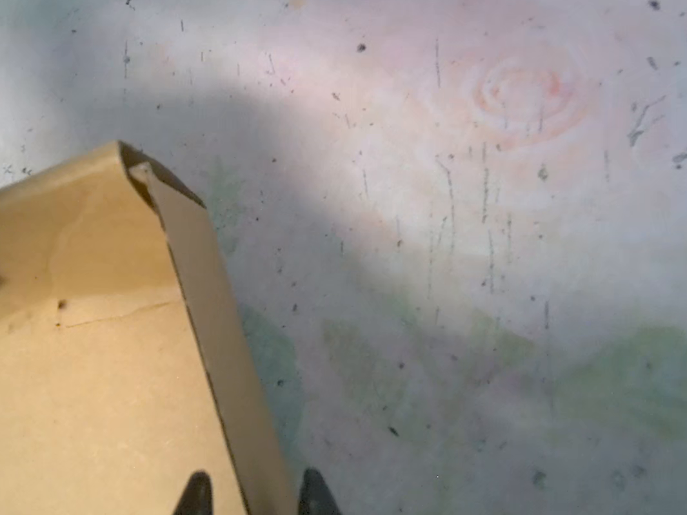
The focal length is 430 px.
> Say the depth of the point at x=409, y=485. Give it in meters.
About 0.144 m
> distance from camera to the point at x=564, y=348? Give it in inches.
About 6.0 in
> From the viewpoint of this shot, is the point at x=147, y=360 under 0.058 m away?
No
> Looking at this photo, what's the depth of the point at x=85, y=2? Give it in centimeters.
About 17.2 cm
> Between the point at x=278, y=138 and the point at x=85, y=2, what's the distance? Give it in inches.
About 4.4 in
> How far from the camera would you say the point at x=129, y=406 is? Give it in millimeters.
About 131 mm
